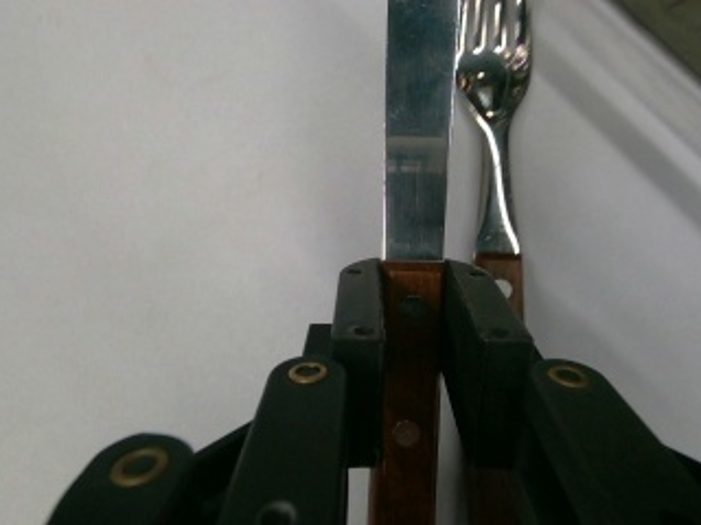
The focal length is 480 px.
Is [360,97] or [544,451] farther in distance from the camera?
[360,97]

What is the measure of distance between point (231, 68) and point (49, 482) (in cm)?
13.9

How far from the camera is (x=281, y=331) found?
0.141 m

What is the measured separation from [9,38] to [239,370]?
5.72 inches

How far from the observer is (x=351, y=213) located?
0.144 m

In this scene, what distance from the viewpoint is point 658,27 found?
0.445ft

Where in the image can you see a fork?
(491,121)

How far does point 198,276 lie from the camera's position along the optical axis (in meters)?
0.147

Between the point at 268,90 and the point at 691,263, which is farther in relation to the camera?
the point at 268,90

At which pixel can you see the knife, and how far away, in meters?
[415,143], 0.088 meters

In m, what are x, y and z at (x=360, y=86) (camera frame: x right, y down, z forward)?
(0.003, -0.055, 0.150)

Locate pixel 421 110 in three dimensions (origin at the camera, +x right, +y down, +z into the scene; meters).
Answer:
(0.013, -0.028, 0.087)

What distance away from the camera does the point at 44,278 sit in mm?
154

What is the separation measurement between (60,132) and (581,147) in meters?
0.168

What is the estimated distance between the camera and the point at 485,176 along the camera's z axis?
0.459 feet

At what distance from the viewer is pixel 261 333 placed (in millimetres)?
141

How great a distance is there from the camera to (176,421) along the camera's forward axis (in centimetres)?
14.1

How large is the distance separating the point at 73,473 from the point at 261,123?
0.394 feet
